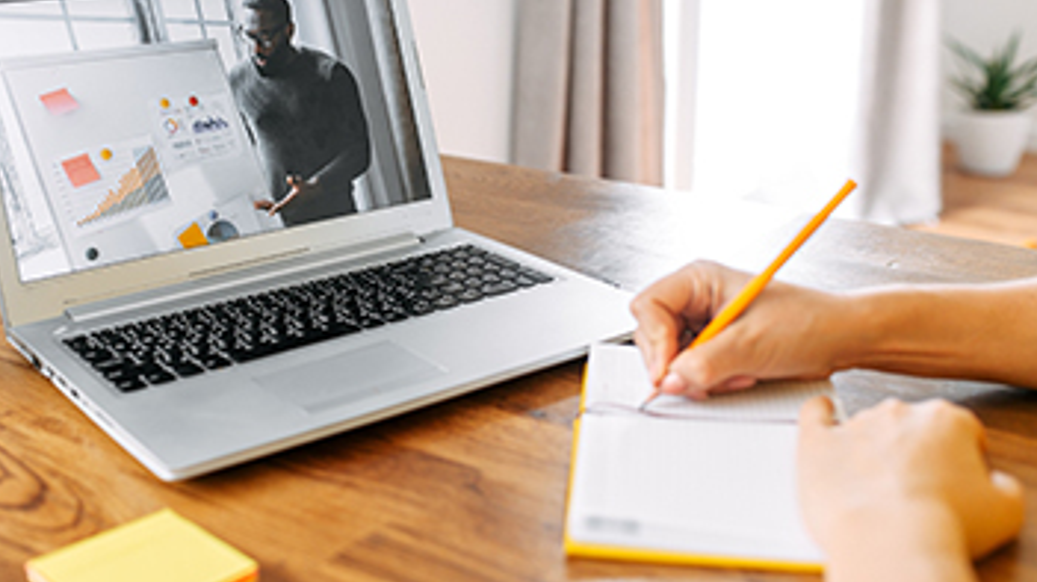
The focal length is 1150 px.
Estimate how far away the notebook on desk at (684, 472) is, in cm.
58.6
